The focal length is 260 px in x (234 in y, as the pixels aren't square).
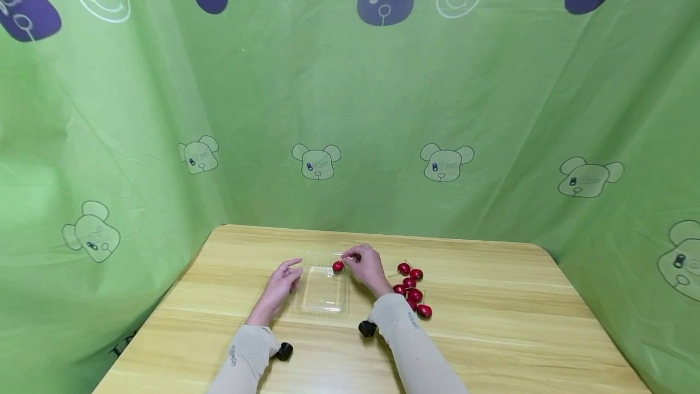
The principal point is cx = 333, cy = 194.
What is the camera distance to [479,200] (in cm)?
71.4

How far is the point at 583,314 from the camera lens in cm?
59.8

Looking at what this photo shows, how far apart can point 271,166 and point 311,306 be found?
0.401 metres

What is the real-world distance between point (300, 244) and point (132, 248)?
410 mm

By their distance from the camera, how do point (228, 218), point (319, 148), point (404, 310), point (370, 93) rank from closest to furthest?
point (404, 310) < point (370, 93) < point (319, 148) < point (228, 218)

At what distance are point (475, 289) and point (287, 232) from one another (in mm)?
548

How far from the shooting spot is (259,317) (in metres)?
0.533

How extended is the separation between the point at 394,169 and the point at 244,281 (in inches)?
19.97

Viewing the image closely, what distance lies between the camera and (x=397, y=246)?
74.8 centimetres

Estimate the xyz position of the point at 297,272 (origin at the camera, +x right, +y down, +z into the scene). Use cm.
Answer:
(-8.6, 20.5, 62.8)

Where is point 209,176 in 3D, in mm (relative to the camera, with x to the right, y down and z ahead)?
(-350, -59, 743)

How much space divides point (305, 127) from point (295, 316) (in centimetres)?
48.5

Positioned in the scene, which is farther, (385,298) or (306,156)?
(306,156)

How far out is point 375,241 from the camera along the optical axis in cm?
77.1

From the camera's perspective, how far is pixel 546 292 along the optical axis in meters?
0.647

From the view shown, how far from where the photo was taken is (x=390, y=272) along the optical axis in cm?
70.6

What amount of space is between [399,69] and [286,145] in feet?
1.030

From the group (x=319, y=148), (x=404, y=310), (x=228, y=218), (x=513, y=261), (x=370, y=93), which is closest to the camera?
(x=404, y=310)

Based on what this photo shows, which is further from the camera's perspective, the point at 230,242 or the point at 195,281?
the point at 230,242

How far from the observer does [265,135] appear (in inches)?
25.24

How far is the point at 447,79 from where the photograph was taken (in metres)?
0.528

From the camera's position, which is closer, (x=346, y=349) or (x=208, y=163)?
(x=346, y=349)

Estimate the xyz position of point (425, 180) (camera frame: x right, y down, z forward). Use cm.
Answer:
(24.1, -4.4, 69.3)
